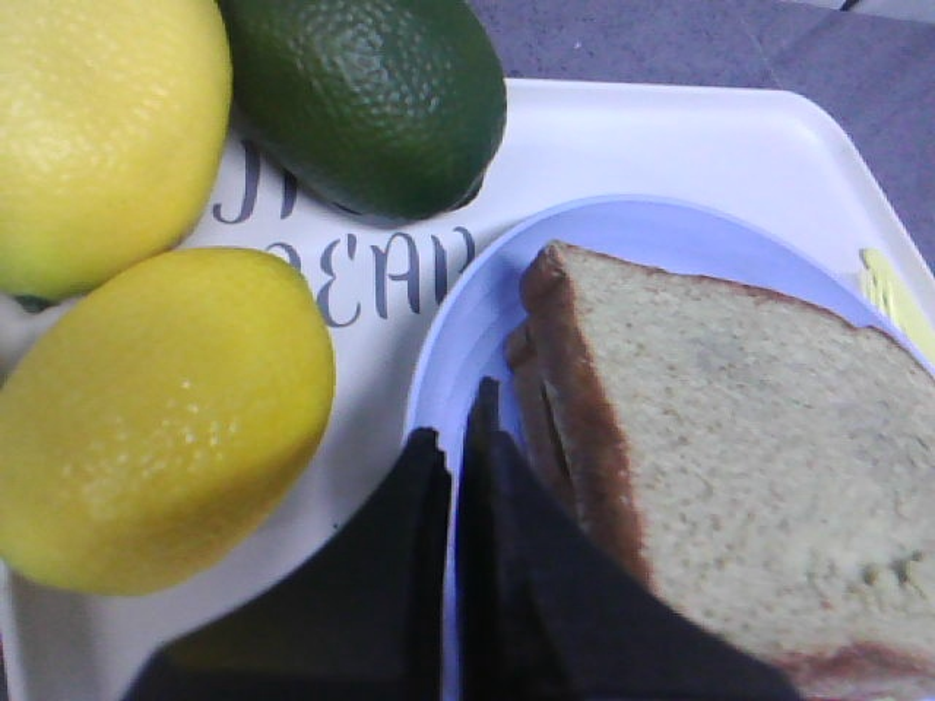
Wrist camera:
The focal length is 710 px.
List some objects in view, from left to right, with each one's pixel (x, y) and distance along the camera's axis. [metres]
1. yellow lemon: [114, 113]; 0.144 m
2. yellow lemon: [159, 421]; 0.131 m
3. green avocado: [390, 110]; 0.182 m
4. light blue plate: [465, 339]; 0.201 m
5. bread sandwich: [761, 460]; 0.167 m
6. white tray: [776, 162]; 0.355 m

